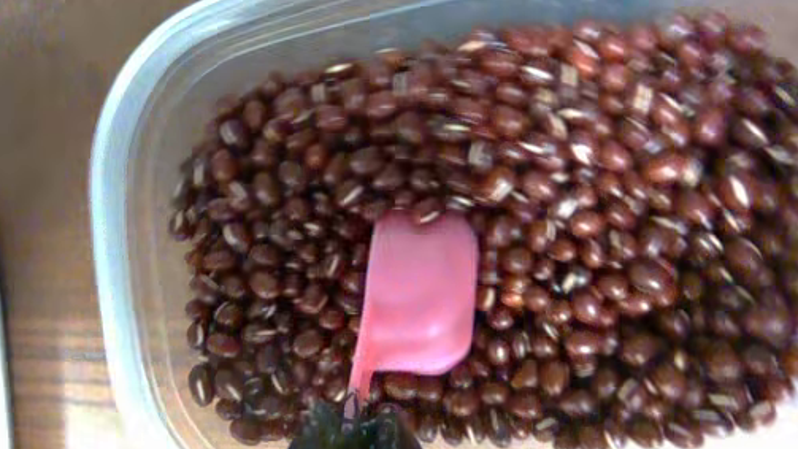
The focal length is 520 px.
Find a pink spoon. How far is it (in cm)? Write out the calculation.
Location: (413, 341)
Endpoints: (364, 299), (473, 316)
Span in the image = sqrt((473 - 364)^2 + (316 - 299)^2) = 110 px
Real span ≈ 2.4 cm
Depth = focal length * real span / span in the image = 520 * 2.4 / 110 = 11.3 cm
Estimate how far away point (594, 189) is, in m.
0.110
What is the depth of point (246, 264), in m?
0.126
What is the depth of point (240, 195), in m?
0.125
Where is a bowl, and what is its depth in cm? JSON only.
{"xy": [332, 8], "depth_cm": 10.2}
